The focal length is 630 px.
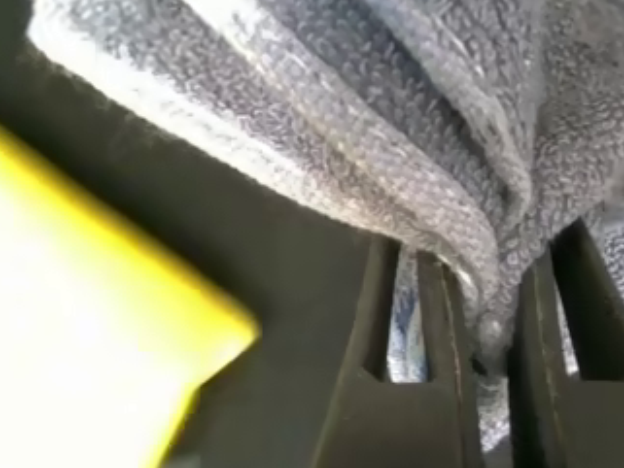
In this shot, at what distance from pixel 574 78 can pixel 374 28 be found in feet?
0.135

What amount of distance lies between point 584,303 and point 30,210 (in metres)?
0.123

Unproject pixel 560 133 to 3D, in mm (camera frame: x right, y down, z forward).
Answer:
(44, -18, 108)

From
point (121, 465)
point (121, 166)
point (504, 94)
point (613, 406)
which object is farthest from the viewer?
point (121, 166)

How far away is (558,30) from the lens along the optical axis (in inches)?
4.43

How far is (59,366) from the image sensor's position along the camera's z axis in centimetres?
15.4

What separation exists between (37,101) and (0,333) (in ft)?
0.214

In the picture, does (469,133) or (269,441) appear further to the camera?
(269,441)

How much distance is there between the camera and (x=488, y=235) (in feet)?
0.316

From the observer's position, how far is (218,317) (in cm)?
16.3

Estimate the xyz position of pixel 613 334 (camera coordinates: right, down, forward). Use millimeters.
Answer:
(44, 15, 88)

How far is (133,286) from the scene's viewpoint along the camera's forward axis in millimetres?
157

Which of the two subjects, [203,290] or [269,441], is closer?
[203,290]

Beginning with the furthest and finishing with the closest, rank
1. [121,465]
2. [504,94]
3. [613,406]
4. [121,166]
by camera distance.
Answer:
[121,166], [121,465], [504,94], [613,406]

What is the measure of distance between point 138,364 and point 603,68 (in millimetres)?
122

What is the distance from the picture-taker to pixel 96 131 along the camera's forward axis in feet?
0.601

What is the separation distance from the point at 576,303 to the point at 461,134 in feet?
0.107

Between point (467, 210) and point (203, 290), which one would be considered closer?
point (467, 210)

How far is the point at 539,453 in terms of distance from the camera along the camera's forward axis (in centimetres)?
7.7

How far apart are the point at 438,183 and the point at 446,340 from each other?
0.079 ft

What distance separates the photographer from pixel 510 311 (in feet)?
0.321

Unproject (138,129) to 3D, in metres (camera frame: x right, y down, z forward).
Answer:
(-0.048, -0.030, 0.185)

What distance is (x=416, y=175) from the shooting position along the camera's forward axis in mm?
96
